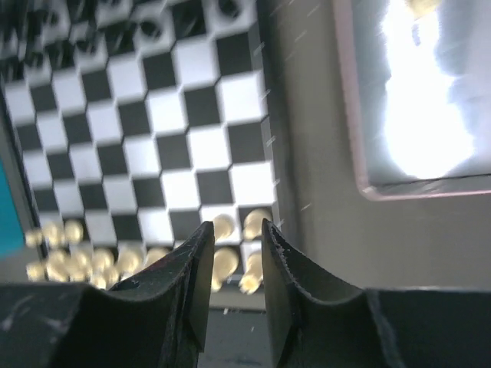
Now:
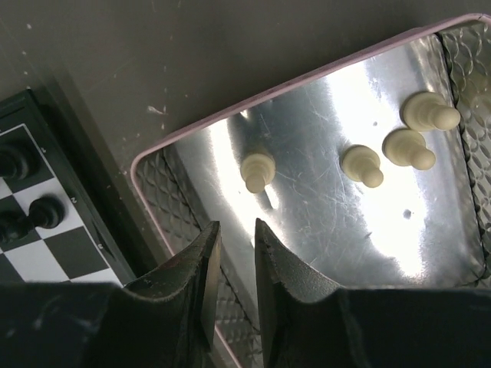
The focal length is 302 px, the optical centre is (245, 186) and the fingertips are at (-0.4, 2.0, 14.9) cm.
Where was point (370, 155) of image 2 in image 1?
out of view
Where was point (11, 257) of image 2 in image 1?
[179, 59]
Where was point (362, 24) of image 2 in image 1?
out of view
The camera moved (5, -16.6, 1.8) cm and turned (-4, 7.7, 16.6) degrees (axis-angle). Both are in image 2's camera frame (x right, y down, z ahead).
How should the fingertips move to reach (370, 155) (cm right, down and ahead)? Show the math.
In image 1: out of view, so can't triangulate
Estimated depth ≈ 17.2 cm
Right of the camera = (x - centre x) · depth / focal length = (370 - 245) · 17.2 / 302 = 7.1 cm
Down from the camera = (y - centre y) · depth / focal length = (155 - 186) · 17.2 / 302 = -1.8 cm
Offset = (right, down, depth) - fingertips = (7.1, -1.8, 17.2) - (-0.4, 2.0, 14.9) = (7.5, -3.8, 2.3) cm
Would the fingertips close on that exact spot? no
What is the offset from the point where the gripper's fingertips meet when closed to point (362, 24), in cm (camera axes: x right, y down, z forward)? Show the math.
In image 1: out of view, so can't triangulate
Estimated depth ≈ 16.0 cm
Right of the camera ≈ 6.3 cm
Down from the camera ≈ -8.7 cm
Offset = (right, down, depth) - fingertips = (6.3, -8.7, 16.0) - (-0.4, 2.0, 14.9) = (6.7, -10.7, 1.1) cm
Would the fingertips close on that exact spot? no
